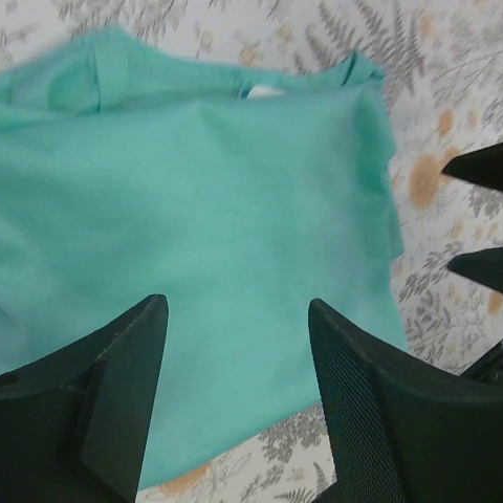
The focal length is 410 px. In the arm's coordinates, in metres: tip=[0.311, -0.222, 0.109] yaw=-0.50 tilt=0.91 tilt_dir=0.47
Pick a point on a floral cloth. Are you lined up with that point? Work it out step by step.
Floral cloth: pixel (459, 60)
Spot straight below the gripper: (161, 274)
Error right in the picture ≈ 0.285 m
Error up in the picture ≈ 0.150 m
Picture right, in the arm's axes = (cos(yaw), sin(yaw)) = (cos(-0.50), sin(-0.50)) = (0.878, -0.479)
Picture up, in the arm's axes = (-sin(yaw), cos(yaw)) = (0.479, 0.878)
Move = error right × picture right + error up × picture up = 0.285 × (0.878, -0.479) + 0.150 × (0.479, 0.878) = (0.322, -0.005) m
Goal = tip + move = (0.311, -0.222) + (0.322, -0.005) = (0.633, -0.227) m
Length of the move = √(0.322² + (-0.005)²) = 0.322 m
Lined up (within 0.02 m)? 0.322 ≥ 0.02, so no
